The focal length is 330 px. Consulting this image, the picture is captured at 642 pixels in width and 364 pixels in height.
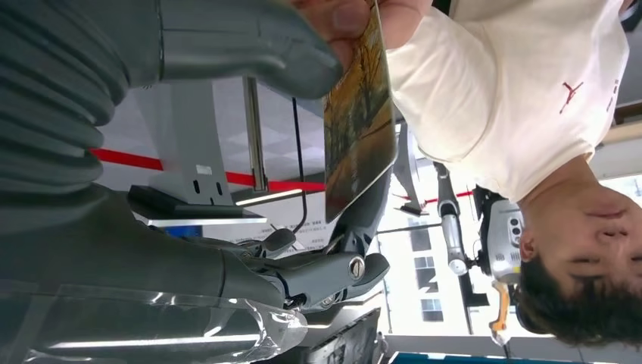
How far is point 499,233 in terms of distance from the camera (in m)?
1.560

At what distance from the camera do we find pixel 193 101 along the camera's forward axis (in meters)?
1.161

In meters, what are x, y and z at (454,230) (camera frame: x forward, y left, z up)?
(1.726, -0.716, -0.233)

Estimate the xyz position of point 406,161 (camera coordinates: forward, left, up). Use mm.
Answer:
(3526, -943, 272)

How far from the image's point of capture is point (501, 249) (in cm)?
154.6

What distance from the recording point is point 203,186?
107.6 cm

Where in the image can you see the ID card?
(359,113)

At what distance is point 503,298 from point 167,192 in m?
1.541

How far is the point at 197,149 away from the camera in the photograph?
1.110 meters

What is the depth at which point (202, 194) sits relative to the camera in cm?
105.6

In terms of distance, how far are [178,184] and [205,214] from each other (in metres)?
0.129

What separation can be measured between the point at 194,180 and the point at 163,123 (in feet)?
0.731

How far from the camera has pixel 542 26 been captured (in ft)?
1.758

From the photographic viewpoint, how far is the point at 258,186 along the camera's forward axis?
1.427 m
